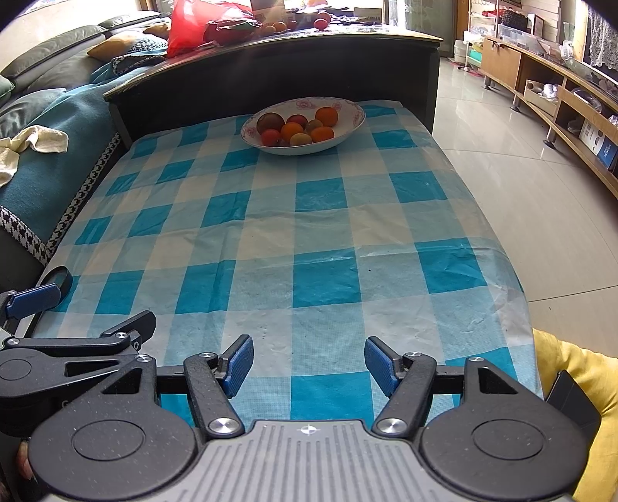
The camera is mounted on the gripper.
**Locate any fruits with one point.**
(x=297, y=129)

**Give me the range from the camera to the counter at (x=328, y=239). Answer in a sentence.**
The picture puts the counter at (x=328, y=239) at a depth of 0.265 m.

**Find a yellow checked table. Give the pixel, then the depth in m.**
This photo doesn't show any yellow checked table.

